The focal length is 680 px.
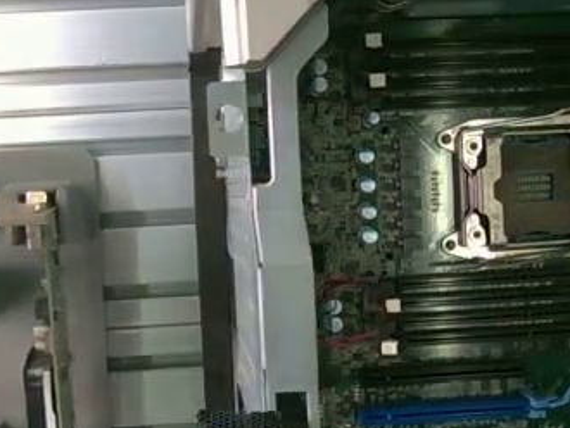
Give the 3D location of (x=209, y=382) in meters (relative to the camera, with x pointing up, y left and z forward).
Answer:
(-0.091, 0.041, 0.362)

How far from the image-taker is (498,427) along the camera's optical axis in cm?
38.0

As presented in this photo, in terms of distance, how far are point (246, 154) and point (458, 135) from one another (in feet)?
0.596

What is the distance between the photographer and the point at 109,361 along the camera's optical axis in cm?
36.8

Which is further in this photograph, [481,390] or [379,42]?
[481,390]

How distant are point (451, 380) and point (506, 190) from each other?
10.5 centimetres

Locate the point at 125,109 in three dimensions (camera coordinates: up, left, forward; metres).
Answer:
(0.057, 0.087, 0.365)

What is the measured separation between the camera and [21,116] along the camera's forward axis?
0.358m

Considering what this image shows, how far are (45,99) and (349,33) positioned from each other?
0.166 meters

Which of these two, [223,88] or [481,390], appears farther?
[481,390]

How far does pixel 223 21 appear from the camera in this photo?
0.216m

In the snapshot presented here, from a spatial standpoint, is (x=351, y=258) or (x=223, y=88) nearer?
(x=223, y=88)

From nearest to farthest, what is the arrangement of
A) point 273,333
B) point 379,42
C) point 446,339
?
point 273,333 < point 379,42 < point 446,339

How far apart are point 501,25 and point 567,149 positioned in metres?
0.075

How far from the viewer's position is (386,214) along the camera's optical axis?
367 mm

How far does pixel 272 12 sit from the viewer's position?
0.210 m

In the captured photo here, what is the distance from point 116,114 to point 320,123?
0.110 m

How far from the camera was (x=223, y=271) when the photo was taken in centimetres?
35.5

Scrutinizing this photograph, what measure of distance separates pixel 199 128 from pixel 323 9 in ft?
0.467

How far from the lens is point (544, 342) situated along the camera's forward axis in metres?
0.381

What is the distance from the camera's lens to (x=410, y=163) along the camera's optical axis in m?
0.366

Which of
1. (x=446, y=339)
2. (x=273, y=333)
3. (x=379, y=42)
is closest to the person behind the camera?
(x=273, y=333)

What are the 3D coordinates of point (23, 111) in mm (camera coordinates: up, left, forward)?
(56, 142, 358)
